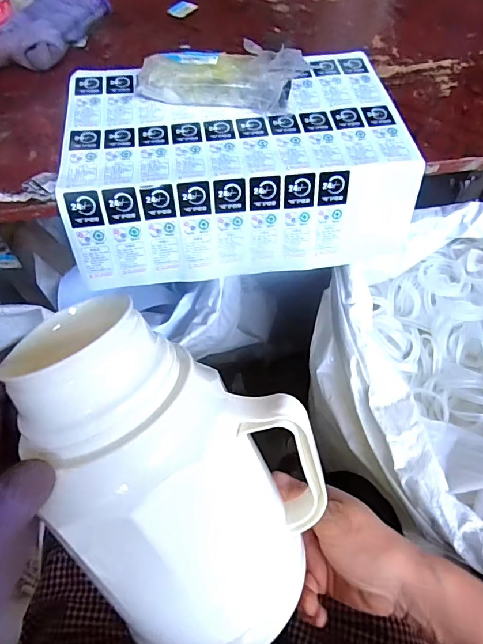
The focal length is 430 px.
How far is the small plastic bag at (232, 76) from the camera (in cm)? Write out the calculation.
Edge pixels: (144, 59), (301, 75)
True size ≈ 14.2 cm
Size in pixels = √((301 - 144)² + (75 - 59)²) = 158 px
Depth = focal length × true size / size in pixels = 430 × 14.2 / 158 = 38.6 cm
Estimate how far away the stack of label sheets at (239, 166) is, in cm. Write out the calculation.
Edge pixels: (56, 184), (423, 159)
True size ≈ 35.8 cm
Size in pixels = √((423 - 56)² + (184 - 159)²) = 368 px
Depth = focal length × true size / size in pixels = 430 × 35.8 / 368 = 41.8 cm
